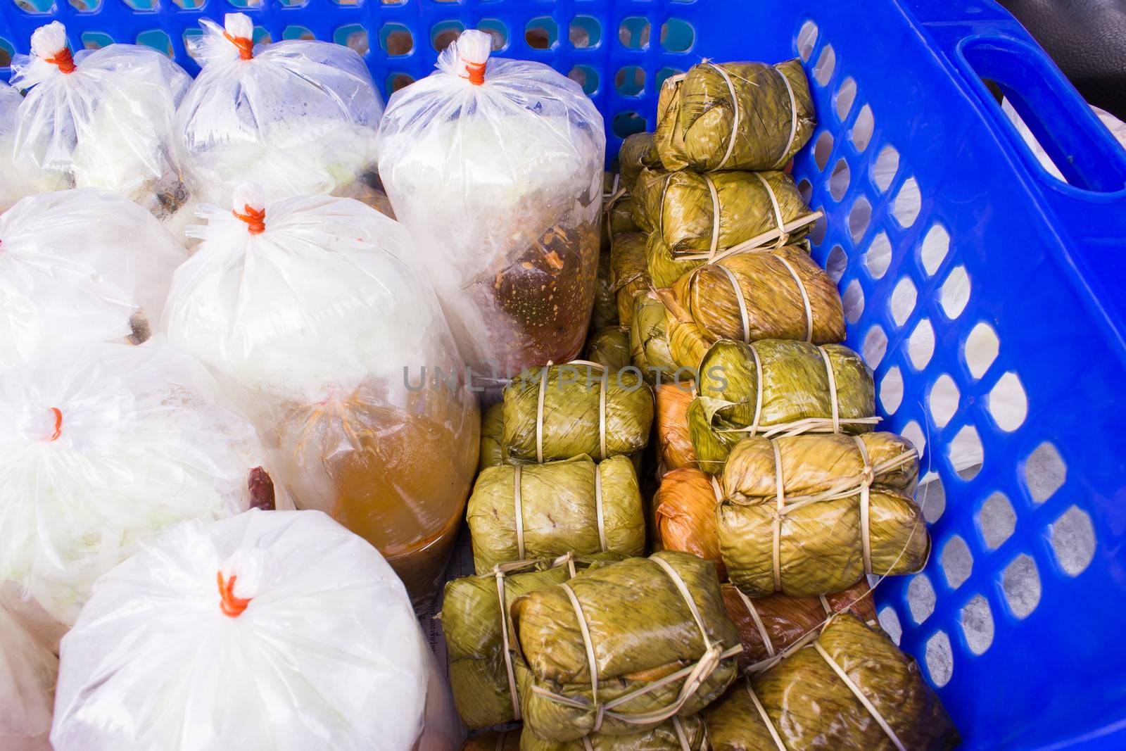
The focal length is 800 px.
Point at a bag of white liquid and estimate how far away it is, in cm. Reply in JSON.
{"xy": [337, 365], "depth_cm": 35.3}
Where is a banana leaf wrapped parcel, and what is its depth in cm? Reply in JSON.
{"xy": [624, 647], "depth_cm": 30.4}
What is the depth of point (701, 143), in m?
0.45
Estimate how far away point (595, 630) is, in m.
0.31
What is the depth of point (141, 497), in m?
0.30
